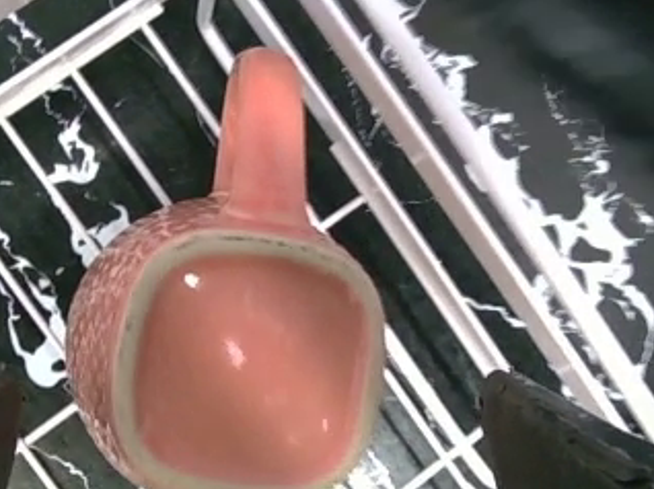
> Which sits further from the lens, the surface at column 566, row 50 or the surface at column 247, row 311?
The surface at column 566, row 50.
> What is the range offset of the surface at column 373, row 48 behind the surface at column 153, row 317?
170 millimetres.
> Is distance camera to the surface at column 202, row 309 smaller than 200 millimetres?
Yep.
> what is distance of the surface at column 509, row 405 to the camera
138 millimetres.
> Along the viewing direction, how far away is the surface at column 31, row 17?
285 millimetres.
